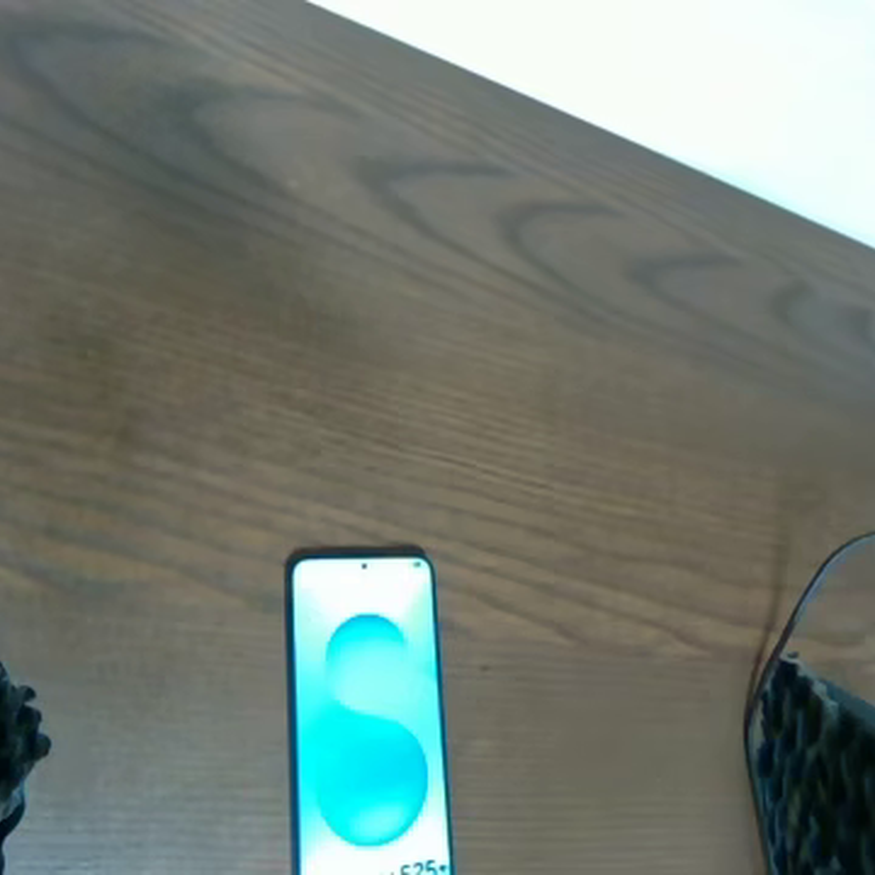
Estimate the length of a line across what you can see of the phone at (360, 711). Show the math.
Real span ≈ 7.4 cm
Endpoints: (291, 713), (444, 709)
Span in pixels = √((444 − 291)² + (713 − 709)²) = 153 px
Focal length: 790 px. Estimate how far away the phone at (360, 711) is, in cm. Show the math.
Depth = focal length × real span ÷ span in pixels = 790 × 7.4 ÷ 153 = 38.2 cm
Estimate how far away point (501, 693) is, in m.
0.405
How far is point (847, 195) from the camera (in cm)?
60.5
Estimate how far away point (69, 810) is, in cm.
30.8
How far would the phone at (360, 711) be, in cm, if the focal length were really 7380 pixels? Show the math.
Depth = focal length × real span ÷ span in pixels = 7380 × 7.4 ÷ 153 = 356.9 cm
